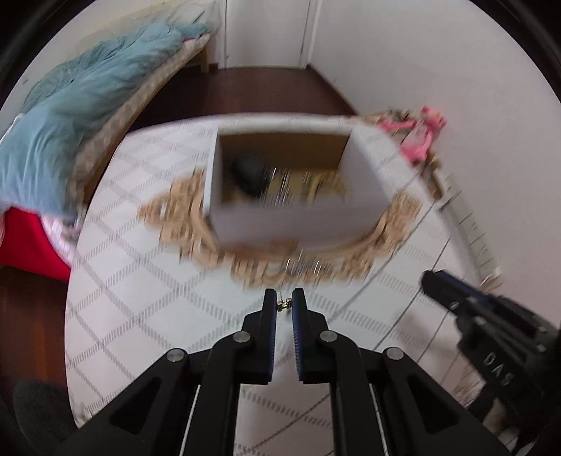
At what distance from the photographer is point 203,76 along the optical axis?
1528mm

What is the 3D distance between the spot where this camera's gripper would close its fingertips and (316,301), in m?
0.093

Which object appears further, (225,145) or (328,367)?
(225,145)

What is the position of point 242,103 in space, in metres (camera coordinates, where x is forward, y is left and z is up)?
(1.247, 0.272, 0.925)

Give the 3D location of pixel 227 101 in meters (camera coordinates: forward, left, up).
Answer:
(1.248, 0.383, 0.956)

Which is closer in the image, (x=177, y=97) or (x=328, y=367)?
(x=328, y=367)

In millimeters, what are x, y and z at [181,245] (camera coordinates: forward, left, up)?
(225, 115, -8)

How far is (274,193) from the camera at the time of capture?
0.272 metres

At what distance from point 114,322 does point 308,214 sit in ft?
0.781

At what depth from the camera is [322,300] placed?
0.212m

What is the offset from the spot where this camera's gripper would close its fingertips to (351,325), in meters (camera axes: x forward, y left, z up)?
(0.071, -0.071, -0.055)

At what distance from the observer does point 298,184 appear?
0.933 ft

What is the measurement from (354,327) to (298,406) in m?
0.098

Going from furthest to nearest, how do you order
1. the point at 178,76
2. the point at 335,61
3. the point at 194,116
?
the point at 178,76 > the point at 335,61 > the point at 194,116

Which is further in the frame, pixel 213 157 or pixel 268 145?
pixel 268 145

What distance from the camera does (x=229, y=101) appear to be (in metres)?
1.246

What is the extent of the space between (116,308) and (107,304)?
0.59 inches

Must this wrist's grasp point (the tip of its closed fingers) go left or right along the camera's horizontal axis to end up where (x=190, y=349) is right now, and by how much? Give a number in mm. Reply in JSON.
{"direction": "left", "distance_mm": 88}

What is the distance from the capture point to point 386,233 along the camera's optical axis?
0.863 feet

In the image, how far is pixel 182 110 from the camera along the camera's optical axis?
116.5 cm

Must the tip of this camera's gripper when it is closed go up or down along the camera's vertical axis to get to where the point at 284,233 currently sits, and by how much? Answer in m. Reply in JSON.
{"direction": "up", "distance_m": 0.039}

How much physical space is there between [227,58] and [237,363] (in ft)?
8.246

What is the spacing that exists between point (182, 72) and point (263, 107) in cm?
129.4

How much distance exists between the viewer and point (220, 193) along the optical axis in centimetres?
23.3

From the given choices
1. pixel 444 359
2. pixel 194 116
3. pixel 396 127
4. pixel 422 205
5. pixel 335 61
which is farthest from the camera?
pixel 335 61

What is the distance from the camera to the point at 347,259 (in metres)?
0.239
